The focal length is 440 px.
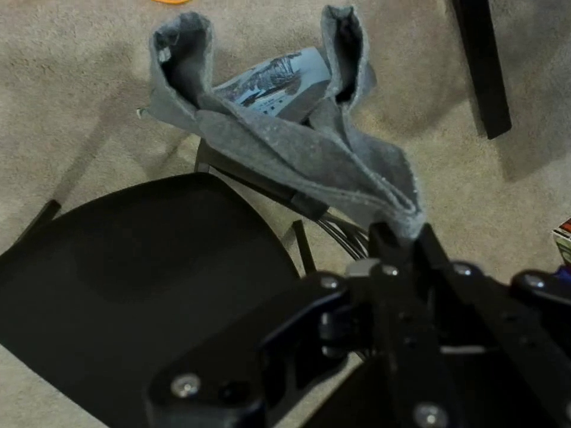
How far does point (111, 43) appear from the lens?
1011mm

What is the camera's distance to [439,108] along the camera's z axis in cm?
121.5

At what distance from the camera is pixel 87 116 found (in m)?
1.054

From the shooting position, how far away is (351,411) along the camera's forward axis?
8.0 centimetres

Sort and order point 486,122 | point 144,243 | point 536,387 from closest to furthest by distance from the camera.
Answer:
point 536,387, point 144,243, point 486,122

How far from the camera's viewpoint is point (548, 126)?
1304mm

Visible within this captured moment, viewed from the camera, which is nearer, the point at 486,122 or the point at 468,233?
the point at 486,122

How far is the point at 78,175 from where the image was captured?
1098 millimetres

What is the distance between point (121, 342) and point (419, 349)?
74.1cm

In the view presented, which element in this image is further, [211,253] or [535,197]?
[535,197]

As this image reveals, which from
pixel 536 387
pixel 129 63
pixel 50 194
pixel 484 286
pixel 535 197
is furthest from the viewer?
pixel 535 197

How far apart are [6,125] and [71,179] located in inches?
6.64

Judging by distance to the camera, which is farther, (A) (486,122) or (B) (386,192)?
(A) (486,122)

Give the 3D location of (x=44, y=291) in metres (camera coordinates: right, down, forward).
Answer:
(-0.361, 0.117, 0.695)

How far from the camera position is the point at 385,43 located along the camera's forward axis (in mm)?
1125

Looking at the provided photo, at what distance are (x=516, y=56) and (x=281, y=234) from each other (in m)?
0.852

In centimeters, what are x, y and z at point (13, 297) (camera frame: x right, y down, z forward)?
(-40.3, 12.5, 69.2)

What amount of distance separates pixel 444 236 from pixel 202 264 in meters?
0.931

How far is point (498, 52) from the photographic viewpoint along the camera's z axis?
3.898 ft

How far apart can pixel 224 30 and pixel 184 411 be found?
3.547ft

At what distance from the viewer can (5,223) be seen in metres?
1.108

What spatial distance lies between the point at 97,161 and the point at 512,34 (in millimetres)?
1156

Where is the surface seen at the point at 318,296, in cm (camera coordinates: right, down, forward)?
(0.9, 2.2, 11.4)
